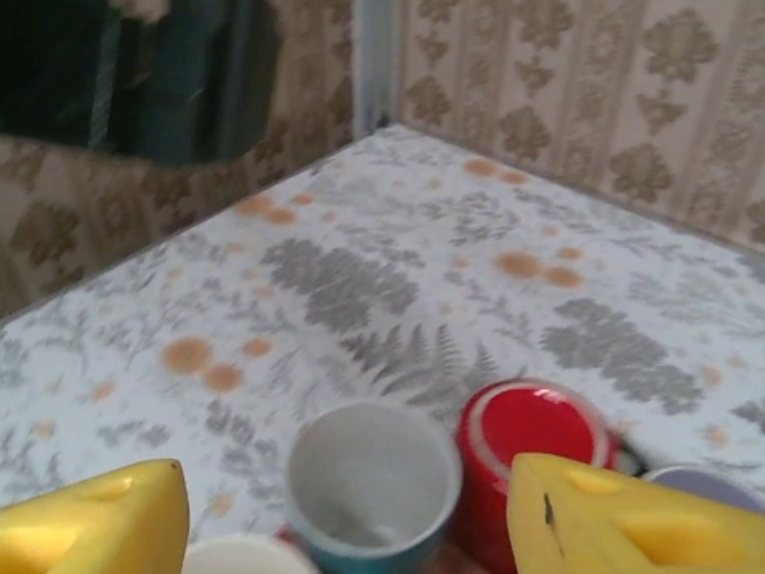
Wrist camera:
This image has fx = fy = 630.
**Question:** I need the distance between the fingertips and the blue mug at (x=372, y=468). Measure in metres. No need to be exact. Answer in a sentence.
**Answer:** Measured from the fingertips, the blue mug at (x=372, y=468) is 0.24m away.

